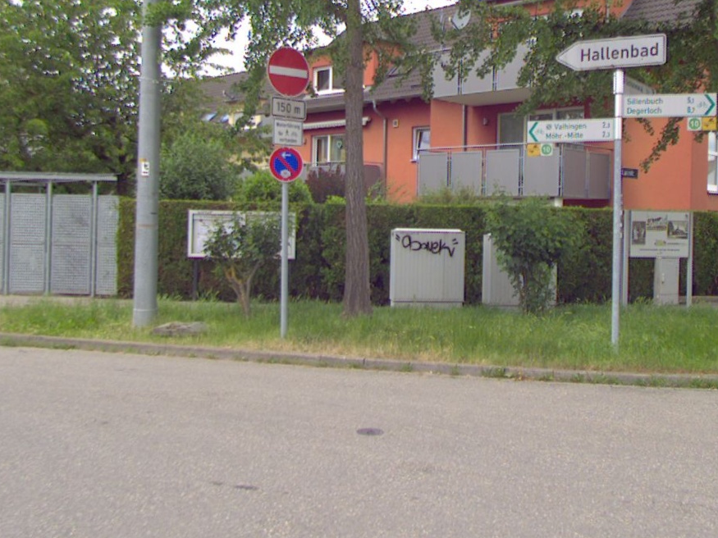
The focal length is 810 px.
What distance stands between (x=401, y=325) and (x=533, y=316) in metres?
1.61

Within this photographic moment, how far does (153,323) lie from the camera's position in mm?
10928

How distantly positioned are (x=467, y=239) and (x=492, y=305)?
3.56 m

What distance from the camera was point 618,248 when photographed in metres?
16.2

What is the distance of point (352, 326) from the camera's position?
10.0m

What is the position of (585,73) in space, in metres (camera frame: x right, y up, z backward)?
(3.24, 2.69, -11.37)

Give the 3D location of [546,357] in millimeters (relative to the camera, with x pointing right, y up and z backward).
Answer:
(2036, -914, -8834)

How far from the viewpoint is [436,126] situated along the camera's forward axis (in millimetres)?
25313

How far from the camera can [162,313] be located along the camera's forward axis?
11.4 m

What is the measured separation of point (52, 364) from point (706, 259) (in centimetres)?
1342

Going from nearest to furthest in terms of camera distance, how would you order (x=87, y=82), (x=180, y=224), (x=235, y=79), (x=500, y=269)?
(x=235, y=79) < (x=500, y=269) < (x=180, y=224) < (x=87, y=82)

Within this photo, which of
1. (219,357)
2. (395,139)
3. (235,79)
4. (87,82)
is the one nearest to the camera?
(219,357)

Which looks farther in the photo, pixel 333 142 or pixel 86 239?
pixel 333 142

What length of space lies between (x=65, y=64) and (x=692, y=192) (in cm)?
1543

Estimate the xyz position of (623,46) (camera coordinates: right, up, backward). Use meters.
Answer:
(2.99, 2.41, -8.95)

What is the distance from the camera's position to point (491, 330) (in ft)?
31.5

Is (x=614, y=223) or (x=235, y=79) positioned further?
(x=614, y=223)

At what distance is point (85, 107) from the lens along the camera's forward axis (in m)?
20.3

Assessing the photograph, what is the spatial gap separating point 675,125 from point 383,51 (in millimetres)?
4459

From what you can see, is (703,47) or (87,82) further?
(87,82)

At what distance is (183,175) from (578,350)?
989 cm

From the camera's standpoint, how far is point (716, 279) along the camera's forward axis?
1737 centimetres

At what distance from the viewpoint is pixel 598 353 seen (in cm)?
872
